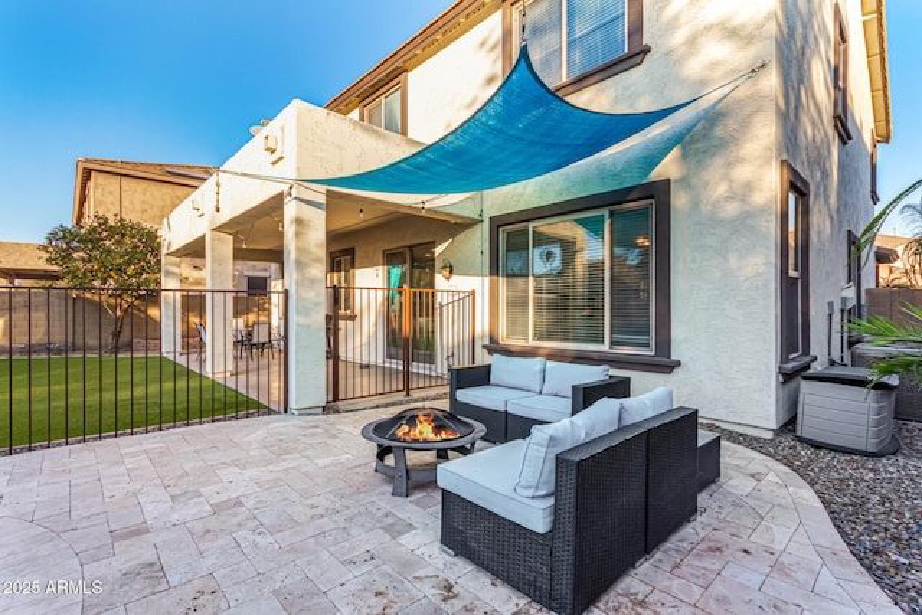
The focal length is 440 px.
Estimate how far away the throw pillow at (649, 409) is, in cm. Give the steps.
Edge pixels: (620, 414), (673, 397)
Physical size ≈ 36.6 cm
Size in the image = sqrt((673 - 620)^2 + (414 - 397)^2) = 56 px
Distance = focal length * physical size / size in the image = 440 * 36.6 / 56 = 287.6 cm
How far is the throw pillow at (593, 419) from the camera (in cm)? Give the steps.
Edge pixels: (573, 423), (621, 403)
Physical size ≈ 29.9 cm
Size in the image = sqrt((621 - 573)^2 + (423 - 403)^2) = 52 px
Distance = focal length * physical size / size in the image = 440 * 29.9 / 52 = 253.0 cm
